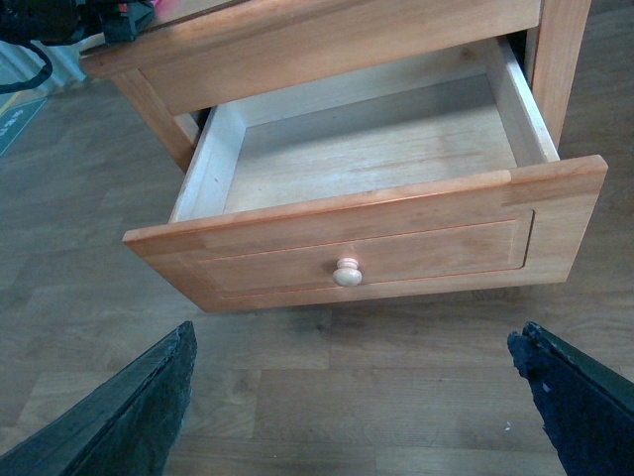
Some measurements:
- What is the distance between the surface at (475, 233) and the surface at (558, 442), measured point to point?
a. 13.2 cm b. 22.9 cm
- b
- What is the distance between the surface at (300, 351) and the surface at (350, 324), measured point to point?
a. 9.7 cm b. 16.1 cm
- a
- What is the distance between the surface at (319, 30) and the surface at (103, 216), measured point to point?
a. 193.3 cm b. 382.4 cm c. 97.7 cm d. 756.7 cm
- c
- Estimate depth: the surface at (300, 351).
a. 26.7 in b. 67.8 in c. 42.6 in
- a
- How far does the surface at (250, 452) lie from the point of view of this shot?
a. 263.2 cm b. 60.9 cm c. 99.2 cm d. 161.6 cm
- b
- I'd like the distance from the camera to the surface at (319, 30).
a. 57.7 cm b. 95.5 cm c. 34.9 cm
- c
